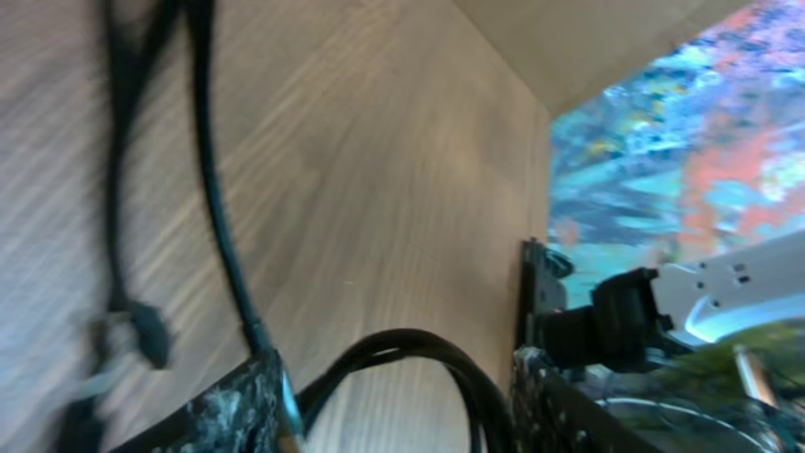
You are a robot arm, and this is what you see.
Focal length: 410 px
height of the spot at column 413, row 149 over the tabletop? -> approximately 0.0 centimeters
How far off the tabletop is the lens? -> approximately 28.7 centimeters
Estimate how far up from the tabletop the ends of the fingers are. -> approximately 21.1 centimeters
